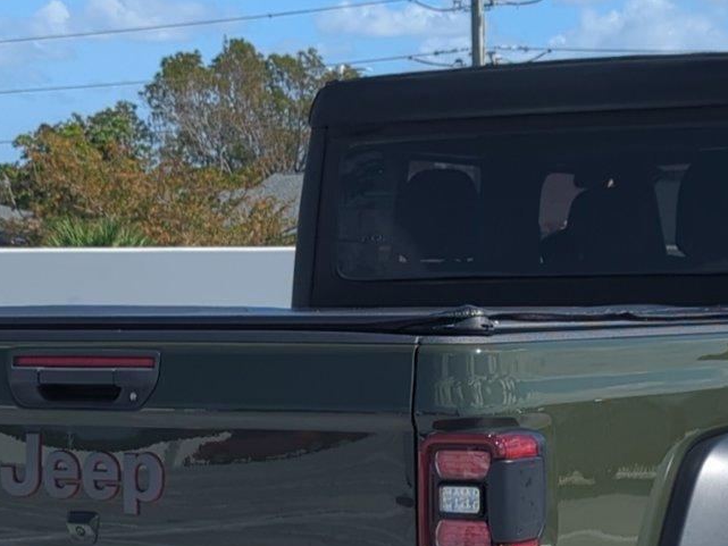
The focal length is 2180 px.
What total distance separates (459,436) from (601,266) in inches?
78.7

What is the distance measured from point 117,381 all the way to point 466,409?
0.76m

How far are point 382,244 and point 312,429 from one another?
233 cm

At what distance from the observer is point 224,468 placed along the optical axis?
4072mm

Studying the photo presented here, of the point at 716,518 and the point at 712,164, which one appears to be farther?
the point at 712,164

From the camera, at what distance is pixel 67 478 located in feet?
14.0

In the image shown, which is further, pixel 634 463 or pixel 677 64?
pixel 677 64

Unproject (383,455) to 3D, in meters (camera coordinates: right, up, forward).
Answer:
(0.03, -0.33, 3.89)

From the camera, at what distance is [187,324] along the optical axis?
4.17 metres

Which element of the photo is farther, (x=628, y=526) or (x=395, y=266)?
(x=395, y=266)

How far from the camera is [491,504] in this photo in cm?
379

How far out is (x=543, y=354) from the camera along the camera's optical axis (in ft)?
12.9

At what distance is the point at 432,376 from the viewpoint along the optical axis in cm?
384

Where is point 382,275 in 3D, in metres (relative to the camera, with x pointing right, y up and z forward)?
(0.05, -0.01, 6.25)

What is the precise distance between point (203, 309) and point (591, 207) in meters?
1.65

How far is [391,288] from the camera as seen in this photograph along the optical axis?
6.21 meters

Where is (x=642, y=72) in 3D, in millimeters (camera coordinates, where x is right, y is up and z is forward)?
(728, 526, 5711)

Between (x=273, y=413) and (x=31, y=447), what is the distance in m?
0.58

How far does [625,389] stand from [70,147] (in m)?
47.4

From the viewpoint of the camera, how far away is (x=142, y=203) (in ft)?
162

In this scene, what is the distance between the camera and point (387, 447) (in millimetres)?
3884
